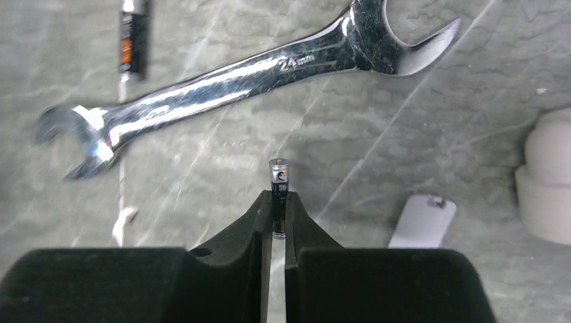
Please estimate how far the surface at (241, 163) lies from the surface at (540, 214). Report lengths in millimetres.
A string stretched from the surface at (241, 163) to the surface at (540, 214) would measure 152 millimeters.

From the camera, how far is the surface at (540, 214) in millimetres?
Measured from the camera, the surface at (540, 214) is 138 millimeters away.

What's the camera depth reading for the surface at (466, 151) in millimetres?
Judging by eye, the surface at (466, 151) is 155 millimeters from the camera.

